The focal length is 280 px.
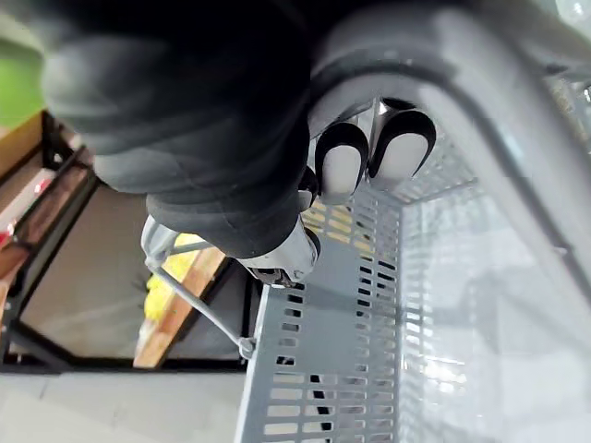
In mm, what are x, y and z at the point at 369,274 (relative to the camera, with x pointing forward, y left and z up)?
(305, -90, -46)

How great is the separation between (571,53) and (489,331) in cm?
26.0

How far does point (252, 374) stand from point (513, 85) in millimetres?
214

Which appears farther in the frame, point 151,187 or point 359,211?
point 359,211

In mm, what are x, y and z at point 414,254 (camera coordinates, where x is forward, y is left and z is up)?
(323, -146, -25)

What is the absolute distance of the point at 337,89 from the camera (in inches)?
2.43

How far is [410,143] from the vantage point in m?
0.09

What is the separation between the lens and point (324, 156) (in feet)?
0.32

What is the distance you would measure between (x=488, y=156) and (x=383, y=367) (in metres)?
0.28

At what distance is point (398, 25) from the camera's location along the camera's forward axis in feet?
0.15

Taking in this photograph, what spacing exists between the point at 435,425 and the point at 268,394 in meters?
0.18

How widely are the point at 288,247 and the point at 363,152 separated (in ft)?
0.14

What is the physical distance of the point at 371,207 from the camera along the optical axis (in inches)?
12.78

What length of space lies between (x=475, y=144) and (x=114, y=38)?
69mm

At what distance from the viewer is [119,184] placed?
62 millimetres

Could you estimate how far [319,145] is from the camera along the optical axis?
0.313 ft

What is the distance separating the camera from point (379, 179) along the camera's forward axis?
0.11 meters

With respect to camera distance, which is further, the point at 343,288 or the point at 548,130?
the point at 343,288

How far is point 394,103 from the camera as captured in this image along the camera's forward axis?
91 millimetres

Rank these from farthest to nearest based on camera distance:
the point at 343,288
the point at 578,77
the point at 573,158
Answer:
1. the point at 343,288
2. the point at 578,77
3. the point at 573,158

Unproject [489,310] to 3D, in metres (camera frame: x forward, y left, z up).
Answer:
(0.256, -0.186, -0.072)

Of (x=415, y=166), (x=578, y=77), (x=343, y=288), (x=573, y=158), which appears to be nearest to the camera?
(x=573, y=158)

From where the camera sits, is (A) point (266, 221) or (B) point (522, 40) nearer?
(B) point (522, 40)
